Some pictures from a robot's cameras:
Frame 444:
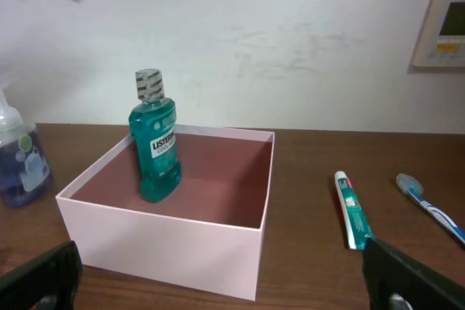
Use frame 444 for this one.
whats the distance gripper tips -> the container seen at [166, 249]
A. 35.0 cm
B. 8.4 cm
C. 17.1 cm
C
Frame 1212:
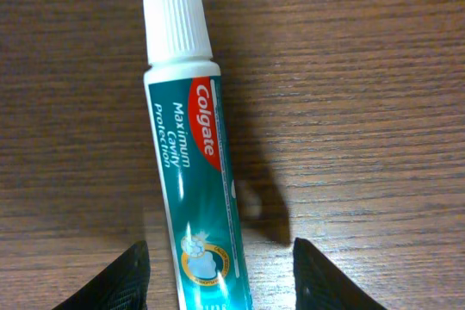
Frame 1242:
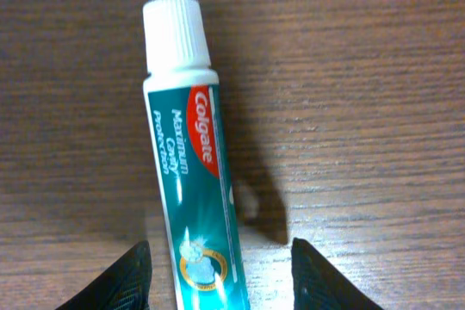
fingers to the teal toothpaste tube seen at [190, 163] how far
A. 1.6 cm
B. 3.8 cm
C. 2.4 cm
B
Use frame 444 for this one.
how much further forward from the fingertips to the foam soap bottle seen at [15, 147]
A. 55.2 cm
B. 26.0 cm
B
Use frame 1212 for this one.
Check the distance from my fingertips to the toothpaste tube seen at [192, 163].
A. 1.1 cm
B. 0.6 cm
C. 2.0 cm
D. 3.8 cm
D
